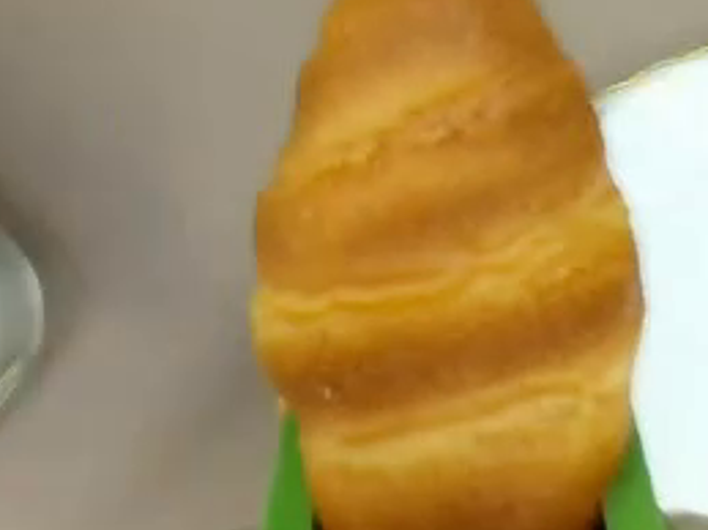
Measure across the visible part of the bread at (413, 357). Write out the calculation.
Physical span ≈ 4.6 cm
Edges: (255, 349), (632, 370)
Span in the image = √((632 - 255)² + (370 - 349)²) = 378 px
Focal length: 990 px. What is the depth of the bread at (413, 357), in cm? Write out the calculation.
Depth = focal length × physical span / span in the image = 990 × 4.6 / 378 = 12.0 cm
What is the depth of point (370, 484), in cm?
11.8
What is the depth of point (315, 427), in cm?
11.9
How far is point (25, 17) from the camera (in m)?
0.34
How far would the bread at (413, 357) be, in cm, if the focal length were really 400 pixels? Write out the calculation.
Depth = focal length × physical span / span in the image = 400 × 4.6 / 378 = 4.9 cm
